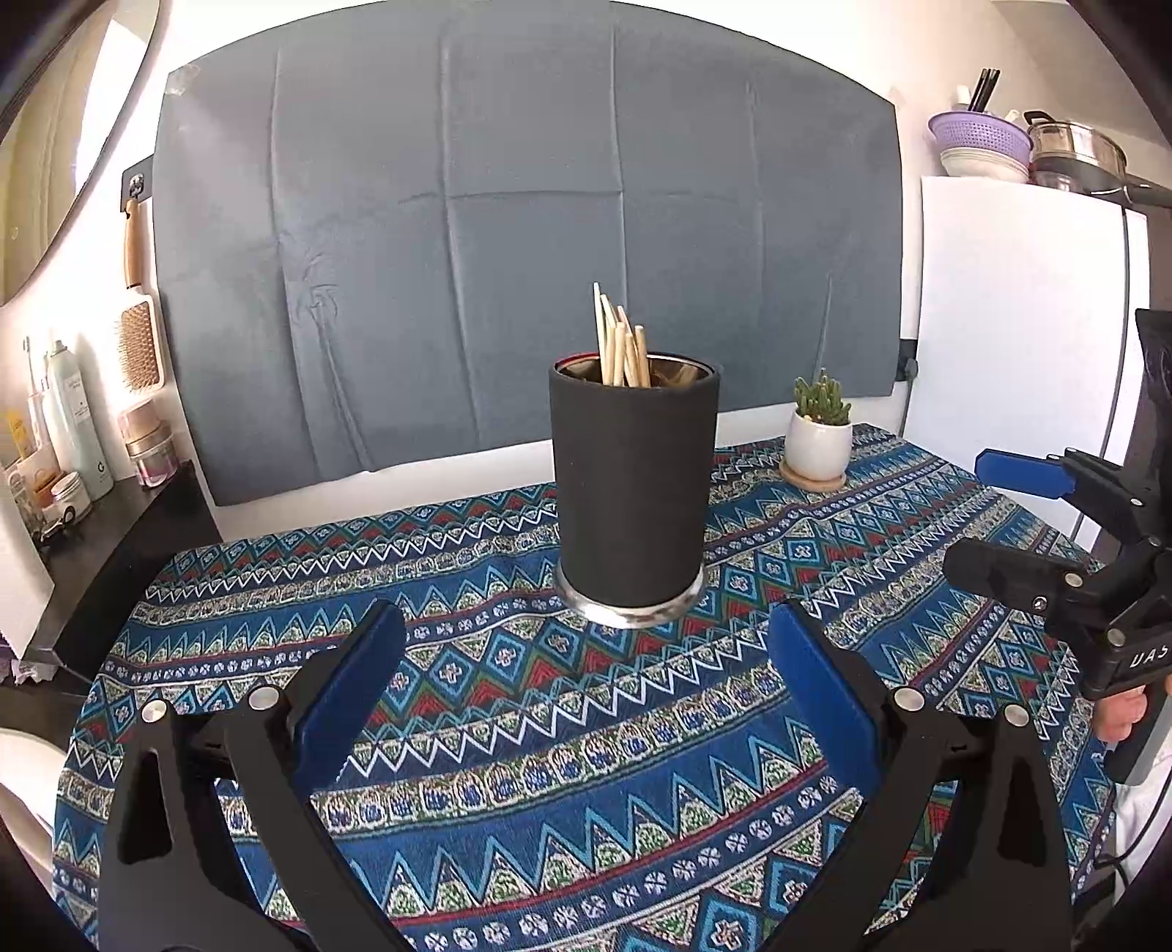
(1) Width of the dark cup please. Round it.
Solution: 4 inches.
(2) Compute the depth of the patterned cloth at <547, 778> in camera coordinates. Round it.
Solution: 8 inches.
(3) Say the depth of the dark cup. Round it.
Solution: 10 inches.
(4) Distance of the grey-blue cloth at <396, 196> from the lens? Round it.
Solution: 15 inches.
